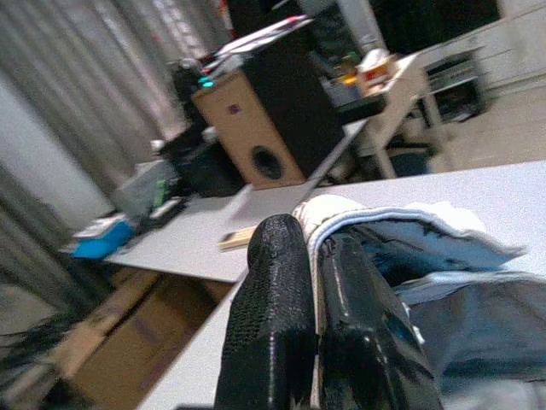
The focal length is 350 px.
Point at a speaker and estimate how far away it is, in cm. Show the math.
Pixel: (270, 110)
Opposite edges: (244, 62), (314, 168)
Size in pixels = sqrt((314 - 244)**2 + (168 - 62)**2) = 127 px
Physical size ~ 31.2 cm
Distance = focal length * physical size / size in pixels = 350 * 31.2 / 127 = 86.0 cm
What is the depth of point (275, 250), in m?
0.07
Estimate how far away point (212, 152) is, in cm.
102.5
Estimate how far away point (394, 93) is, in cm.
116.6
